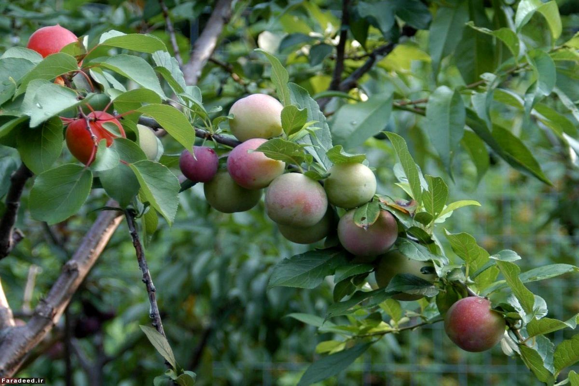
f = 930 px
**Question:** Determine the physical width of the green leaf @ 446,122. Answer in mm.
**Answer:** about 37 millimetres

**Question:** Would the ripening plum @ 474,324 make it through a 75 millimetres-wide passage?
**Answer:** yes

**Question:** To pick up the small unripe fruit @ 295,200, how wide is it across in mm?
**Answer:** about 45 millimetres

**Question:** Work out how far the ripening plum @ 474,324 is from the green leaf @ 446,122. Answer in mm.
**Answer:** about 306 millimetres

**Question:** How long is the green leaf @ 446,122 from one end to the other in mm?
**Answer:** about 89 millimetres

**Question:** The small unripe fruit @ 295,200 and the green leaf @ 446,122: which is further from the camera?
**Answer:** the green leaf

